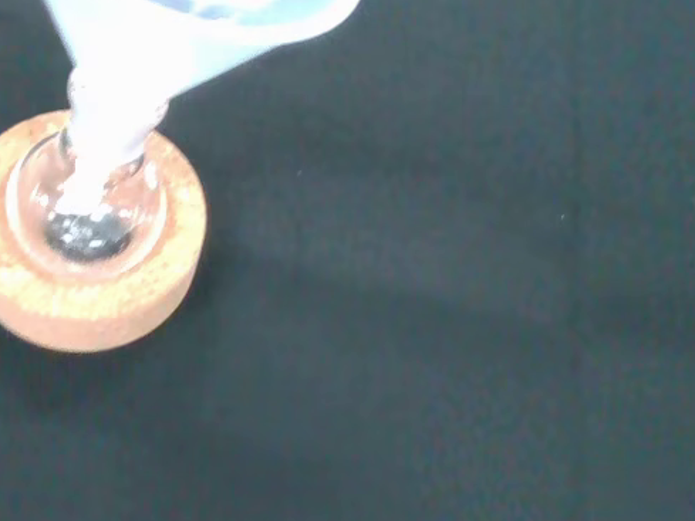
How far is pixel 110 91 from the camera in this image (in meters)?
0.213

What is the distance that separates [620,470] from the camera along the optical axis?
33.9cm

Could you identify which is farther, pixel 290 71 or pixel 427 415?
pixel 290 71

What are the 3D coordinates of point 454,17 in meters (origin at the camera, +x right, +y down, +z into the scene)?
(0.050, -0.114, 0.409)

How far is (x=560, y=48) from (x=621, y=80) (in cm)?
3.4

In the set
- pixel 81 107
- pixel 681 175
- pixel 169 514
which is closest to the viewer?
pixel 81 107

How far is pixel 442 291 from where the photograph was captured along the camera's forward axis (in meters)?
0.348

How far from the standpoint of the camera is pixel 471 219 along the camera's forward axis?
0.366 metres

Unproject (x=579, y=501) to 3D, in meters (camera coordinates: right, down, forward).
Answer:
(0.086, 0.090, 0.328)

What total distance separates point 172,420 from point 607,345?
17.9 centimetres

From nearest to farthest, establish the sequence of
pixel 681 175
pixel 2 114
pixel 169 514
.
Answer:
pixel 169 514, pixel 2 114, pixel 681 175

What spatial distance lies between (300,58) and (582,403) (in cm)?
18.5

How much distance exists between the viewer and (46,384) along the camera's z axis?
0.290 m

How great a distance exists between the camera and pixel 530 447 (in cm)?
33.2

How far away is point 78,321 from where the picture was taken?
0.907 ft

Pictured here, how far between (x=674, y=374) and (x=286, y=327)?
0.164m

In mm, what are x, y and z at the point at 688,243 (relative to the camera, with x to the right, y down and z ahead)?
(152, -8, 394)

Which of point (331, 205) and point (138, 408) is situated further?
point (331, 205)

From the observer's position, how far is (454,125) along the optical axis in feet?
1.256

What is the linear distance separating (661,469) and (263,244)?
17.8 cm

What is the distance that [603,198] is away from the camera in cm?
39.1

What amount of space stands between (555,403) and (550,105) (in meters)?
0.143

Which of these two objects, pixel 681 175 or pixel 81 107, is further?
pixel 681 175
